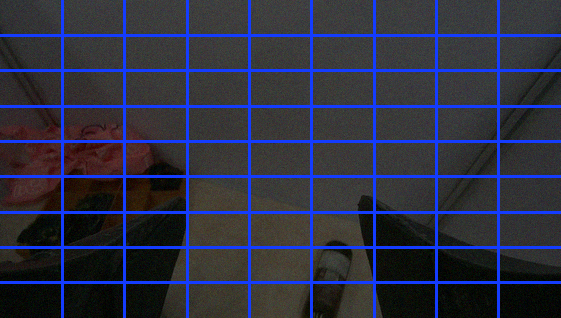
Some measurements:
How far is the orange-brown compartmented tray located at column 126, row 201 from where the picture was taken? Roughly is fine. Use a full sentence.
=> The distance between the lens and the orange-brown compartmented tray located at column 126, row 201 is 80 centimetres.
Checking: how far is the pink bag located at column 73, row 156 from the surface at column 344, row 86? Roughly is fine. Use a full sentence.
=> The estimated distance from the surface at column 344, row 86 to the pink bag located at column 73, row 156 is 77 centimetres.
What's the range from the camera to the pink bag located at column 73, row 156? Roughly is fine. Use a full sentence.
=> Judging by eye, the pink bag located at column 73, row 156 is 81 centimetres from the camera.
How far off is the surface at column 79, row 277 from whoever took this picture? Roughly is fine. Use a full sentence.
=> In this image, the depth of the surface at column 79, row 277 is roughly 7 centimetres.
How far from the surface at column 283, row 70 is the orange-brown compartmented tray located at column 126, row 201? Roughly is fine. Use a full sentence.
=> The distance separating the orange-brown compartmented tray located at column 126, row 201 and the surface at column 283, row 70 is roughly 57 centimetres.
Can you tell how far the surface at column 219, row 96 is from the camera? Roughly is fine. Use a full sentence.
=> Along the camera's viewing axis, the surface at column 219, row 96 is 70 centimetres out.
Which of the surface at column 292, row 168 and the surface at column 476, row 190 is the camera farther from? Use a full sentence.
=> Ranking the surface at column 292, row 168 and the surface at column 476, row 190 by depth, the farther comes out as the surface at column 292, row 168.
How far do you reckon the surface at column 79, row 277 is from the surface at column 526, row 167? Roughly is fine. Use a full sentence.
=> The vector from the surface at column 79, row 277 to the surface at column 526, row 167 has a length of 63 centimetres.
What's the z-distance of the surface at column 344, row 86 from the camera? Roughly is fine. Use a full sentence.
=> The surface at column 344, row 86 lies at roughly 59 centimetres from the camera.
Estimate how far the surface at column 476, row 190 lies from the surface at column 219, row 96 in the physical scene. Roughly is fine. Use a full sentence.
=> The 3D distance between the surface at column 219, row 96 and the surface at column 476, row 190 comes to 62 centimetres.
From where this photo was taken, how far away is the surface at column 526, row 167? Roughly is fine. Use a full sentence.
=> Judging by eye, the surface at column 526, row 167 is 48 centimetres from the camera.
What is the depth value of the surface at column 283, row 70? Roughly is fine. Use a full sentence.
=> In camera coordinates, the surface at column 283, row 70 has a depth of 61 centimetres.
